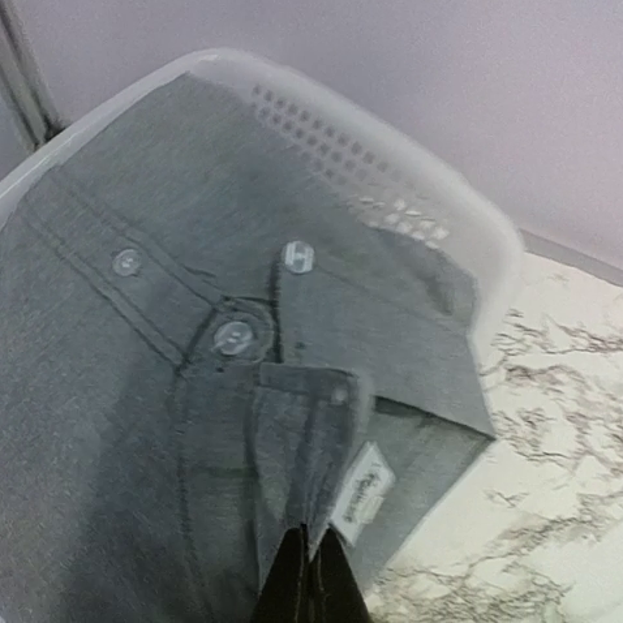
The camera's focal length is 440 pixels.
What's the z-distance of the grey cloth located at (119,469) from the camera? 13.7cm
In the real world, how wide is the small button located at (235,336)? 1.4cm
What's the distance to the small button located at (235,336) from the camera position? 15.4cm
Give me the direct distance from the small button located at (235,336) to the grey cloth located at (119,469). 6.3cm
